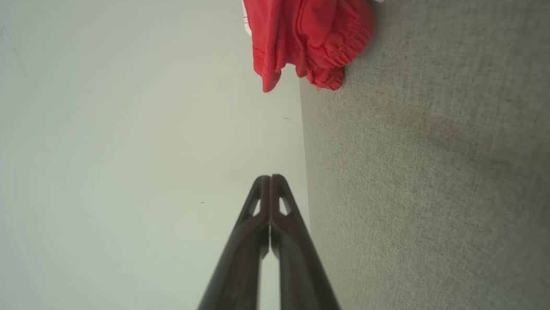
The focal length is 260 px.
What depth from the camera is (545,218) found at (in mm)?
94

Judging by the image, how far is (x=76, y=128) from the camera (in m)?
0.461

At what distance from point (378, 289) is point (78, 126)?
54.1cm

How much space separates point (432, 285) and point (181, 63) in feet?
1.563

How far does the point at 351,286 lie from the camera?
343mm

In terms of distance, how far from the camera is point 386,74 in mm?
180

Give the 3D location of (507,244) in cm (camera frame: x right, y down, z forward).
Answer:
(10.6, 4.1, 11.1)

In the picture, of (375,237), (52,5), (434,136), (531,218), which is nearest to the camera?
(531,218)

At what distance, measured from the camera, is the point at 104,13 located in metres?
0.411

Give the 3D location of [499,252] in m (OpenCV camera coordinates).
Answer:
(0.106, 0.046, 0.115)

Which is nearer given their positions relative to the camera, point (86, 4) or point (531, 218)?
point (531, 218)

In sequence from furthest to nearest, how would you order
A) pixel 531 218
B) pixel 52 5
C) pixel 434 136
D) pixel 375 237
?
pixel 52 5, pixel 375 237, pixel 434 136, pixel 531 218

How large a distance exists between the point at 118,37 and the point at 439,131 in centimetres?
49.5

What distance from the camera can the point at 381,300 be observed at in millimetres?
249

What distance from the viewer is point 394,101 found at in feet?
0.576

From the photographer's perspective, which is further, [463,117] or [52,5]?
[52,5]

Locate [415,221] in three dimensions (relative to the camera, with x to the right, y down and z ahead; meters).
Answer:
(0.097, 0.046, 0.173)

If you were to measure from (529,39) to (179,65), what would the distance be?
1.557ft

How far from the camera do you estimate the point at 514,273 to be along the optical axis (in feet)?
0.359

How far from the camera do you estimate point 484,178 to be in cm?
11.7

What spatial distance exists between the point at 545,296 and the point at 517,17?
11.3 centimetres

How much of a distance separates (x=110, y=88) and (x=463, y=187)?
1.715ft

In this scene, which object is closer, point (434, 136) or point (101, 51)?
point (434, 136)
